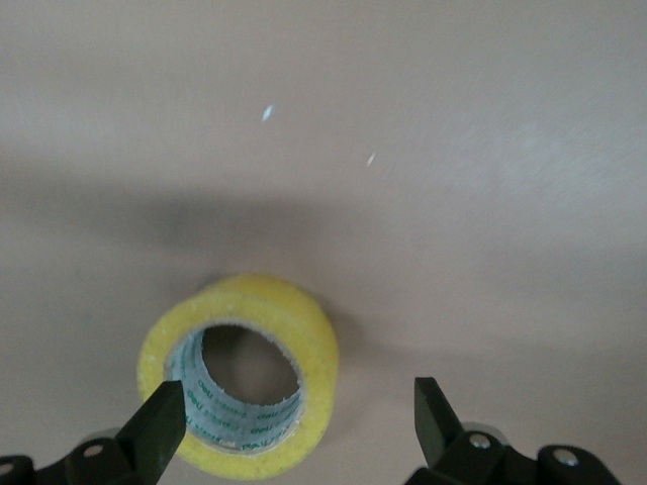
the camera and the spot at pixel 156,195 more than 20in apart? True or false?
False.
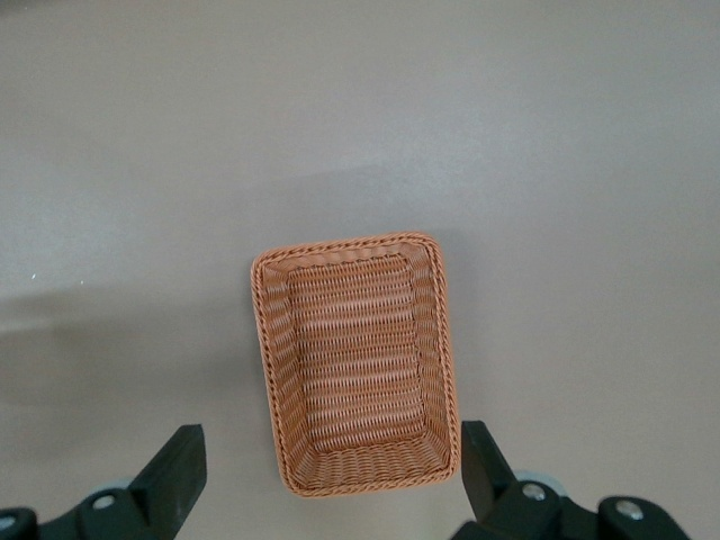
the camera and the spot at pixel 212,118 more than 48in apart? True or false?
False.
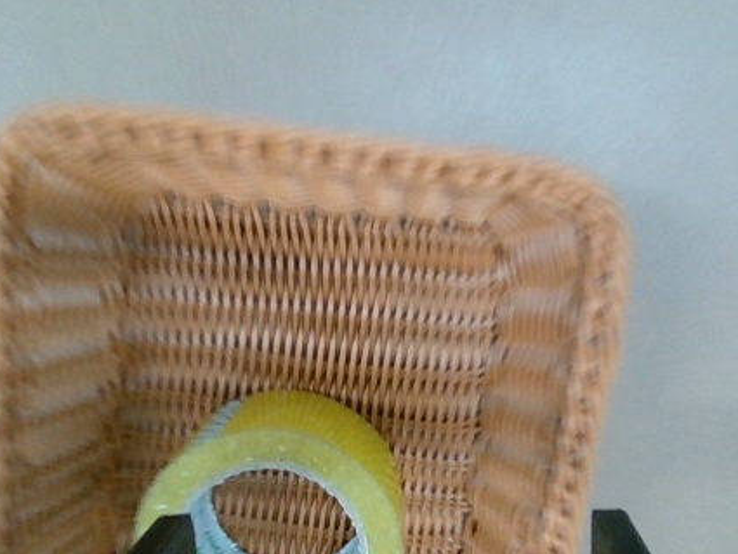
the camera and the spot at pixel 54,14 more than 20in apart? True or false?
False.
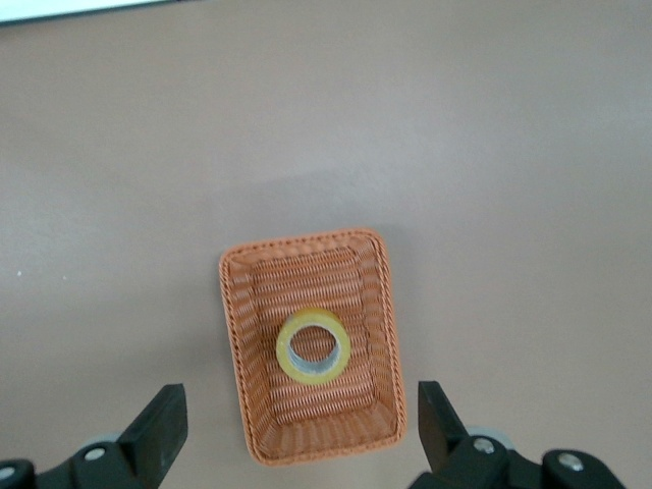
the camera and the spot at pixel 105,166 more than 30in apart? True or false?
False.
